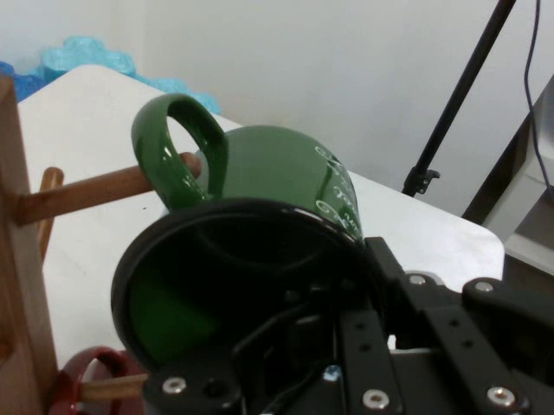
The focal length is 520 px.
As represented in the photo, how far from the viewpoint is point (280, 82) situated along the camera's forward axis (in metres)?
1.13

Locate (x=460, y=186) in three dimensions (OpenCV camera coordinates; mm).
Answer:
(402, -45, 1159)

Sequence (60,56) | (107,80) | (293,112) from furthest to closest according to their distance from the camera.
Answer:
(293,112)
(60,56)
(107,80)

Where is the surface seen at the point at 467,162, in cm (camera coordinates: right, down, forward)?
(40.1, -9.3, 111.5)

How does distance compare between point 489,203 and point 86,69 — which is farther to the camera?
point 489,203

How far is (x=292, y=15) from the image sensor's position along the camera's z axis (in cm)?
102.5

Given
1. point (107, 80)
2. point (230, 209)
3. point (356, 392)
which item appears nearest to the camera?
point (356, 392)

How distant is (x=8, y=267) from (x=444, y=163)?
3.463 ft

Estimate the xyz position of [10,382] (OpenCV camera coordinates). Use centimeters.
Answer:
(-11.4, 7.5, 22.5)

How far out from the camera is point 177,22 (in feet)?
3.60

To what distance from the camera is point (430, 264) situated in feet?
1.85

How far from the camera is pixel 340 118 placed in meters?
1.15

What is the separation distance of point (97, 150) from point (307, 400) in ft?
1.76

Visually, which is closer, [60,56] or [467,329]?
[467,329]

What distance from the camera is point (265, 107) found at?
1181 millimetres

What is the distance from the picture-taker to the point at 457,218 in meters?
0.64

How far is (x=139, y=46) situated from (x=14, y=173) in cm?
104.3

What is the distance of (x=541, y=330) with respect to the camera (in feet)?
0.41

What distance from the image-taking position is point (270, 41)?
107.2 cm

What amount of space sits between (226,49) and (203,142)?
3.172 feet

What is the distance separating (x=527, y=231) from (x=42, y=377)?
1.26 metres

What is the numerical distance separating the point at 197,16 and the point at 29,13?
350 mm

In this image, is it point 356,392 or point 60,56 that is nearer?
point 356,392
